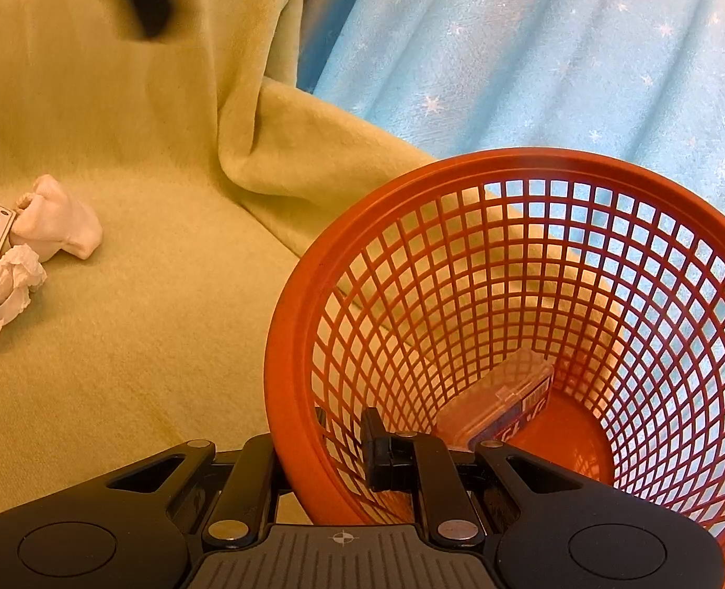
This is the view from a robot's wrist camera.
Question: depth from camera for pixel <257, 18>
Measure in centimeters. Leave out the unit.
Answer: 39.4

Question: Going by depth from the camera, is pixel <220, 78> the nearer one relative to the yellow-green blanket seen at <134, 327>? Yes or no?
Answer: No.

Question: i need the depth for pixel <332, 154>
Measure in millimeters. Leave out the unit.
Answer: 380

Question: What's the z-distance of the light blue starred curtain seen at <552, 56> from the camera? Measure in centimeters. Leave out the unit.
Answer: 40.2

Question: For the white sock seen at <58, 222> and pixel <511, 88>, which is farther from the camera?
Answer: pixel <511, 88>

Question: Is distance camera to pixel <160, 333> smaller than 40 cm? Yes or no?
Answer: Yes.

